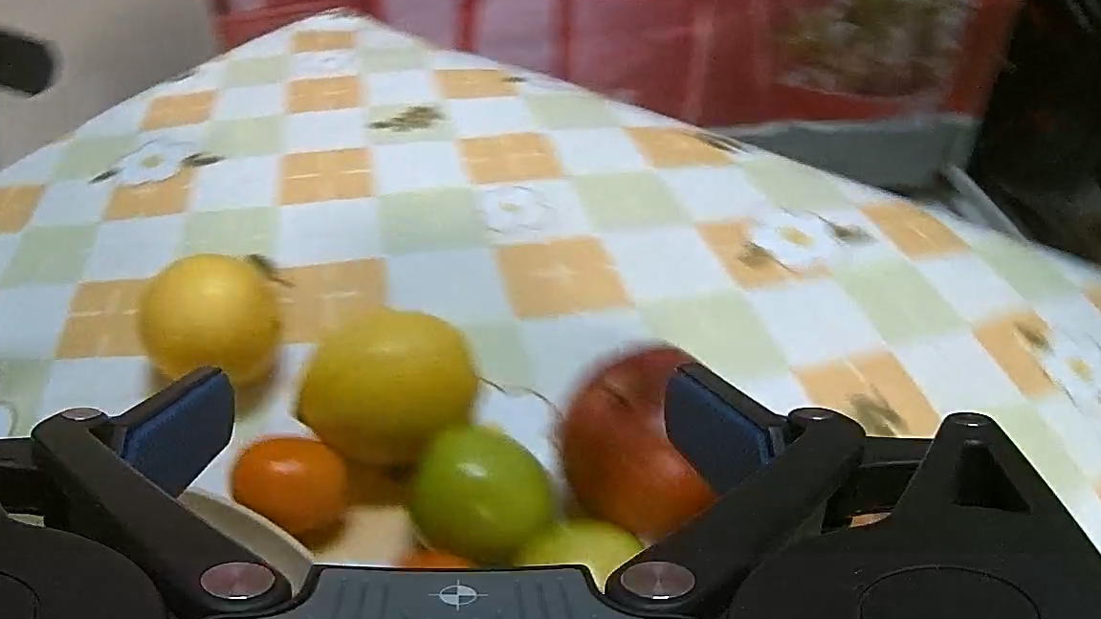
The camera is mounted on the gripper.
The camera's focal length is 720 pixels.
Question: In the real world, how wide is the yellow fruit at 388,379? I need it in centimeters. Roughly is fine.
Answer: It's about 6 cm across.

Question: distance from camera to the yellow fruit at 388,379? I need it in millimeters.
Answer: Maybe 229 mm.

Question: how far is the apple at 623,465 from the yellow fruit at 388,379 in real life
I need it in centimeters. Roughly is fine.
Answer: Around 8 cm, point to point.

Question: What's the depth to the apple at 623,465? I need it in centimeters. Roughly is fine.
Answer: The camera is 20 cm from the apple at 623,465.

